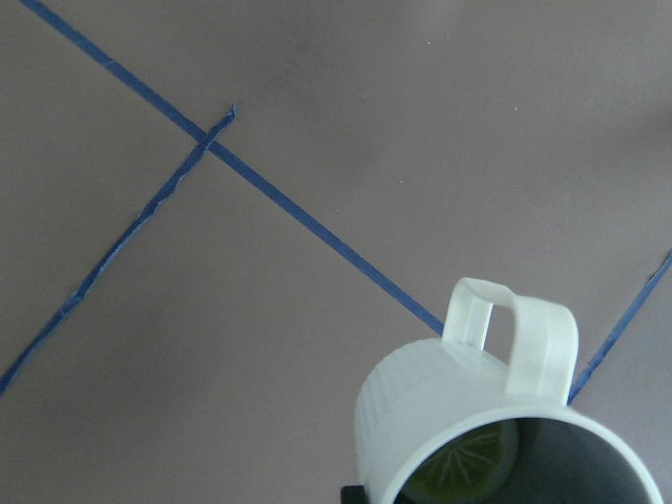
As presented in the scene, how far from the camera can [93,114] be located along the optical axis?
38.8cm

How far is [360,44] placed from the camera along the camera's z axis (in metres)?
0.415

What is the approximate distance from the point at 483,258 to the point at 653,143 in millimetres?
199

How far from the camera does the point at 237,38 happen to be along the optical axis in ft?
1.315

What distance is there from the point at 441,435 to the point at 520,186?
0.343m

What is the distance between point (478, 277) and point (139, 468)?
13.08 inches

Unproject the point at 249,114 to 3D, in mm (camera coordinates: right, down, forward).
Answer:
(-72, -116, 405)

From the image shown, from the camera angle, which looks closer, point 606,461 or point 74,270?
point 606,461

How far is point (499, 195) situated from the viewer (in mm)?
439

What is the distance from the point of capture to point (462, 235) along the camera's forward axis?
435 mm

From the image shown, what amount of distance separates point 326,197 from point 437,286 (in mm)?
126

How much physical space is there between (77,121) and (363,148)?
232 mm

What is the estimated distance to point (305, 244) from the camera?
416 mm

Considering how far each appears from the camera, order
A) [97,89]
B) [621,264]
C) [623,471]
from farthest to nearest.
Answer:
[621,264] → [97,89] → [623,471]

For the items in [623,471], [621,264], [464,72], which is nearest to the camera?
[623,471]

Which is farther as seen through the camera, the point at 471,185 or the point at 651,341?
the point at 651,341

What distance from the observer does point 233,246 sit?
0.408 m

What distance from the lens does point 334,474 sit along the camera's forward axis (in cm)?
42.7

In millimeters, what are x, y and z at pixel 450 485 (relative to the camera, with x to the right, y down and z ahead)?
(47, 94, 200)

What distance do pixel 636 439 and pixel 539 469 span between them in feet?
1.170

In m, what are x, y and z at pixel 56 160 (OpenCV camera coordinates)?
(-0.221, -0.075, 0.385)

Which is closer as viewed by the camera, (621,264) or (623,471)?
(623,471)

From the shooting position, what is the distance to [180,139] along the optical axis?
1.305 feet
